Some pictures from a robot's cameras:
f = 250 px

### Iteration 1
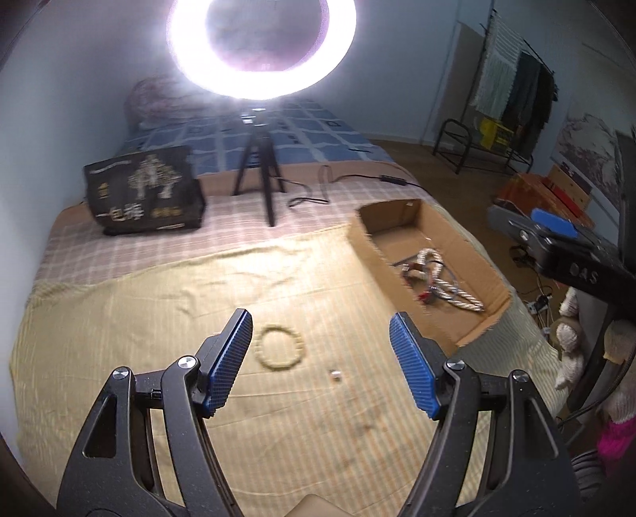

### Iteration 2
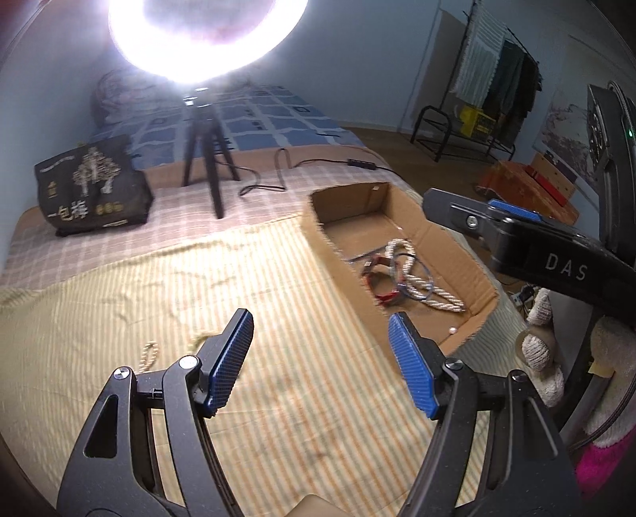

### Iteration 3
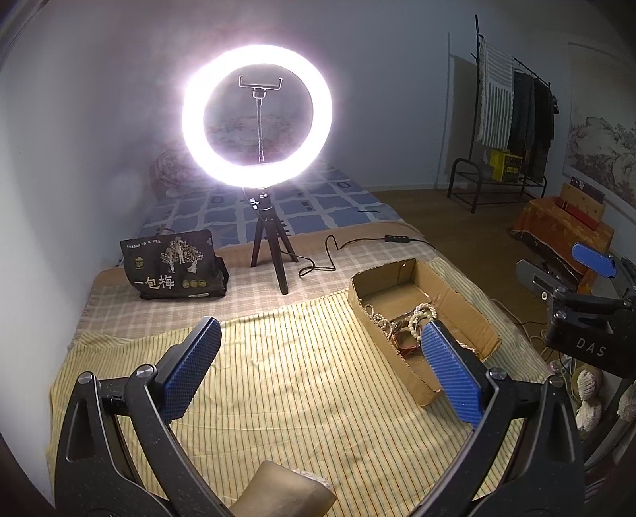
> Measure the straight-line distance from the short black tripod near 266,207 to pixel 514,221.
distance from the short black tripod near 266,207 to pixel 514,221 is roughly 2096 millimeters
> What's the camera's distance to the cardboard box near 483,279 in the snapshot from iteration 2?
The distance between the lens and the cardboard box near 483,279 in the snapshot from iteration 2 is 280 millimeters.
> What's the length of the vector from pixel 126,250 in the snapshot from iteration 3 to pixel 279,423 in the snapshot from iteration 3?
Straight-line distance, pixel 126,250 in the snapshot from iteration 3 to pixel 279,423 in the snapshot from iteration 3: 459 millimeters.
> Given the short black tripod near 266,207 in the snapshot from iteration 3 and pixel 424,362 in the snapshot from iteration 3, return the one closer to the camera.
In the comparison between the short black tripod near 266,207 in the snapshot from iteration 3 and pixel 424,362 in the snapshot from iteration 3, the closer to the camera is pixel 424,362 in the snapshot from iteration 3.
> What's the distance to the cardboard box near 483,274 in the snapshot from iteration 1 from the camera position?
The cardboard box near 483,274 in the snapshot from iteration 1 is at a depth of 342 millimeters.
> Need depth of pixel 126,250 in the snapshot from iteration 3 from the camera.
The camera depth at pixel 126,250 in the snapshot from iteration 3 is 416 millimeters.
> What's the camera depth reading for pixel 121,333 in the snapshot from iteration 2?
From the lens, pixel 121,333 in the snapshot from iteration 2 is about 203 millimeters away.
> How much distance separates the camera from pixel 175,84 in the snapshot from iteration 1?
From the lens, pixel 175,84 in the snapshot from iteration 1 is about 721 millimeters away.
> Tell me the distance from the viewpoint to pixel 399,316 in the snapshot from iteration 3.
By my estimate, pixel 399,316 in the snapshot from iteration 3 is 430 millimeters from the camera.
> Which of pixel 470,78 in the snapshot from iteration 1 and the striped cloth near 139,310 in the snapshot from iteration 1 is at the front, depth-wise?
In the comparison between pixel 470,78 in the snapshot from iteration 1 and the striped cloth near 139,310 in the snapshot from iteration 1, the closer to the camera is the striped cloth near 139,310 in the snapshot from iteration 1.
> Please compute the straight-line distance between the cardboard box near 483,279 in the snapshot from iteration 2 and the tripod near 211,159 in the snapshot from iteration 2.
The 3D distance between the cardboard box near 483,279 in the snapshot from iteration 2 and the tripod near 211,159 in the snapshot from iteration 2 comes to 430 millimeters.
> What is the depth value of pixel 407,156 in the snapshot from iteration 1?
Pixel 407,156 in the snapshot from iteration 1 lies at roughly 1686 millimeters from the camera.
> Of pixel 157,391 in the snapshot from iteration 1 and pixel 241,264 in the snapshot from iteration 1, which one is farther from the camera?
Looking at pixel 241,264 in the snapshot from iteration 1 and pixel 157,391 in the snapshot from iteration 1, the one further back is pixel 241,264 in the snapshot from iteration 1.
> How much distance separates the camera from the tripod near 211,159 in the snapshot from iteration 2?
The camera is separated from the tripod near 211,159 in the snapshot from iteration 2 by 328 millimeters.
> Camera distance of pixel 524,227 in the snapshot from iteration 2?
Seen from the camera, pixel 524,227 in the snapshot from iteration 2 lies at a depth of 61 millimeters.
